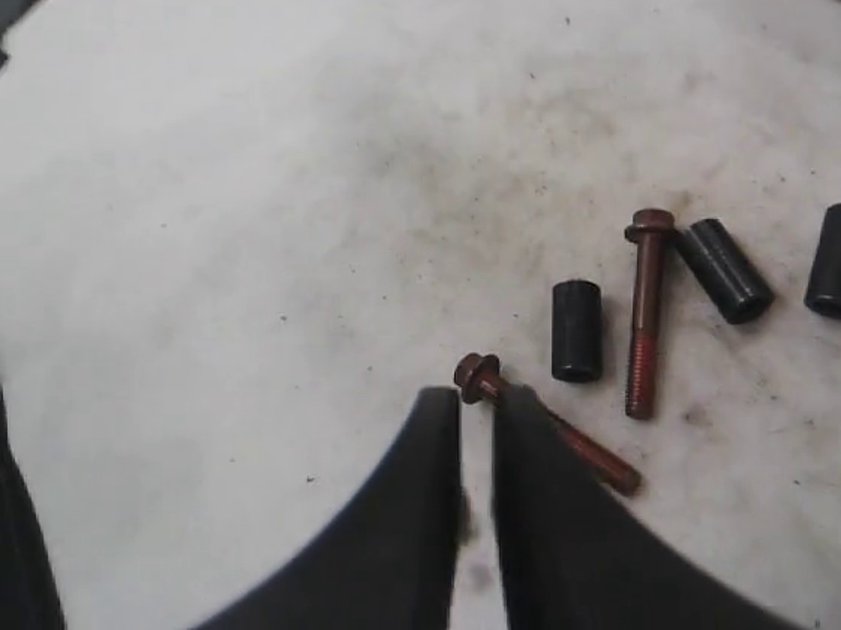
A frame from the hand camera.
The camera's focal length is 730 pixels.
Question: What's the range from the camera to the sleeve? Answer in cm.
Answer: 26 centimeters

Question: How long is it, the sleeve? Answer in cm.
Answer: 4 centimeters

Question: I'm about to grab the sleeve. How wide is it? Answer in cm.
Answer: 2 centimeters

